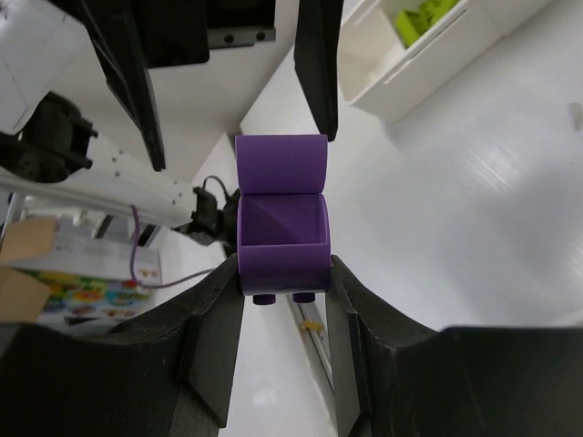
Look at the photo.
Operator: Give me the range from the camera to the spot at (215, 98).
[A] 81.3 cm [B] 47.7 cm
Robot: [A] 81.3 cm
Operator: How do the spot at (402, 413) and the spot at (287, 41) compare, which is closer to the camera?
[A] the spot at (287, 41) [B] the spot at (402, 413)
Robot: [B] the spot at (402, 413)
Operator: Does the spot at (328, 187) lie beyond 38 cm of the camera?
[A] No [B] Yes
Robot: [B] Yes
